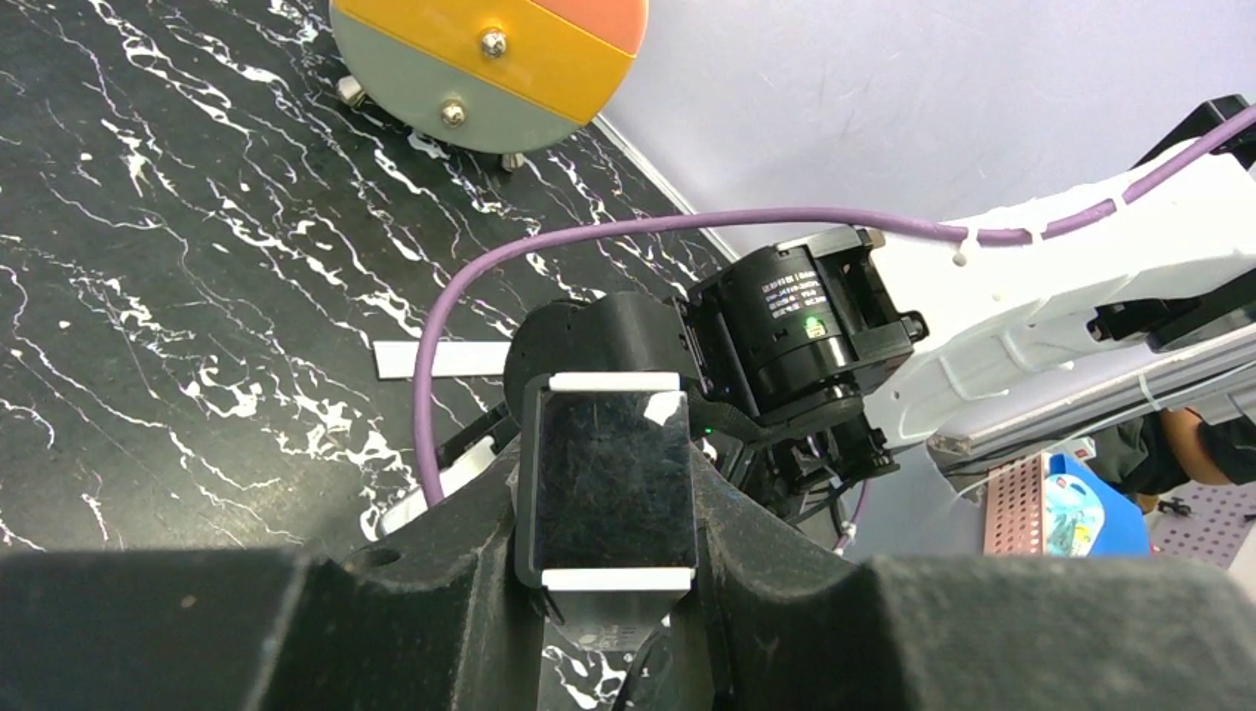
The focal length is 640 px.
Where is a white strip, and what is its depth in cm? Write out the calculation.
Position in the image: (578, 578)
Opposite edges: (542, 581), (692, 578)
Apparent size = sqrt((692 - 542)**2 + (581 - 578)**2) = 150 px
Real size ~ 1.9 cm
Depth = focal length * real size / apparent size = 640 * 1.9 / 150 = 8.1 cm
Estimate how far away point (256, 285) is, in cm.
43.7
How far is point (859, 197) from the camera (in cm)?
75.4
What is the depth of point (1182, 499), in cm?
218.8
